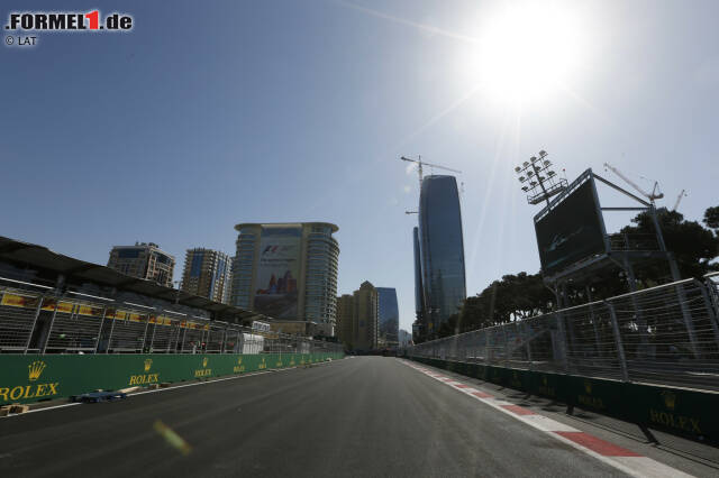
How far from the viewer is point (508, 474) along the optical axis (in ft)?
10.8

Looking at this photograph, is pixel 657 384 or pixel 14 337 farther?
pixel 14 337

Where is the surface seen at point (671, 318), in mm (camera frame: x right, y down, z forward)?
(5812, 1477, 5941)

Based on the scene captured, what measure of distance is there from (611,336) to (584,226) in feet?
73.2

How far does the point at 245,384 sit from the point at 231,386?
0.96 meters

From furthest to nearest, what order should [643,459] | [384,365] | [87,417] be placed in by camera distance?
[384,365] → [87,417] → [643,459]

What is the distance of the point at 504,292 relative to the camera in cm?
5541

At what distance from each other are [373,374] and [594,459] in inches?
642

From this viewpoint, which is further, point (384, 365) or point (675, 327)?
point (384, 365)

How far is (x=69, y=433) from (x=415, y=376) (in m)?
15.7

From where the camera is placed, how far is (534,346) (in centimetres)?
1073

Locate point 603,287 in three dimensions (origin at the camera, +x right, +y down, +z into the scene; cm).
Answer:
(2708, 542, 3531)

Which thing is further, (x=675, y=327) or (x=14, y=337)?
(x=14, y=337)

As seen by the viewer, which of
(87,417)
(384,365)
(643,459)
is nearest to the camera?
(643,459)

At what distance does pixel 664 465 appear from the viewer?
369 cm

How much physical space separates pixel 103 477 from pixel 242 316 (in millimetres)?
44585

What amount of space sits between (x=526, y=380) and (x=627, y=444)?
275 inches

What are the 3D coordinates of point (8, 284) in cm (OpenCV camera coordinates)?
(-840, 109, 762)

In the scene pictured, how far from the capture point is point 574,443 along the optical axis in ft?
14.7

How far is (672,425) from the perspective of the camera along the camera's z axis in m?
5.27

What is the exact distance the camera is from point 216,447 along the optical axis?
411 cm

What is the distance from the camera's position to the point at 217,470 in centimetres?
328

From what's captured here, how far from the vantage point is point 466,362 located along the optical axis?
19.2m
